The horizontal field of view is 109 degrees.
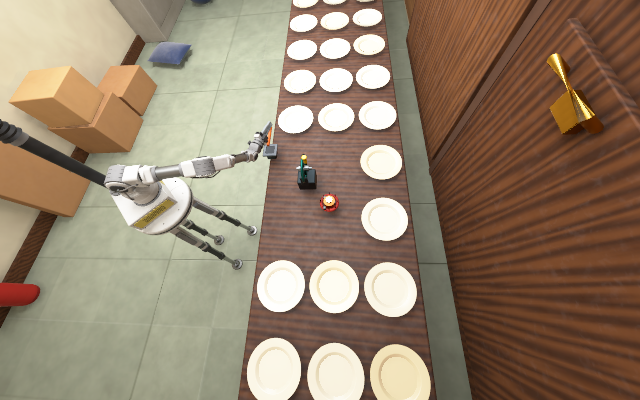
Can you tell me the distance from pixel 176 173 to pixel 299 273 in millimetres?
770

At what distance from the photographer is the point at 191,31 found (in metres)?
3.660

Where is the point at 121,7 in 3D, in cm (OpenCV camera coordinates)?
(-277.2, -268.8, 320.1)

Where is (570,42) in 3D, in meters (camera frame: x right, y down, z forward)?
(0.890, -0.559, 0.814)

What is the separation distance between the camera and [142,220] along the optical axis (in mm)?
1127

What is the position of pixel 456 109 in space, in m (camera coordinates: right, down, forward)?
(0.971, -0.644, 1.630)

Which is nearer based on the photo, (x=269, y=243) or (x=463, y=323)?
(x=269, y=243)

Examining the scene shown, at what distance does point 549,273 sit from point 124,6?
5222mm

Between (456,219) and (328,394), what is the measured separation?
134.5 centimetres

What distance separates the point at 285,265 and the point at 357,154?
0.839 meters

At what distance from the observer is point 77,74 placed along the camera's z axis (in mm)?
2275

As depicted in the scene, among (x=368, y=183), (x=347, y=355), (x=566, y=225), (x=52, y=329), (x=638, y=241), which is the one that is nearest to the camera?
(x=638, y=241)

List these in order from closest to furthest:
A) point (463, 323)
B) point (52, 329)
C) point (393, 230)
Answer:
1. point (393, 230)
2. point (463, 323)
3. point (52, 329)

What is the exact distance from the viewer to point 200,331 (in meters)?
1.906

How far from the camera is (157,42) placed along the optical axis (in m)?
3.629

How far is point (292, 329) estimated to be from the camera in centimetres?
115.4

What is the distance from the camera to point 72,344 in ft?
6.439

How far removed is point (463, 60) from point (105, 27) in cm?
435.4

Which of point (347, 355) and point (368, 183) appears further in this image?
point (368, 183)

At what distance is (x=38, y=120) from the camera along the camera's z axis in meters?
2.383

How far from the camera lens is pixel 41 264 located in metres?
2.290

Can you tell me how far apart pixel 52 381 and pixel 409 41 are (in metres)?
4.756

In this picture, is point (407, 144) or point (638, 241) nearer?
point (638, 241)
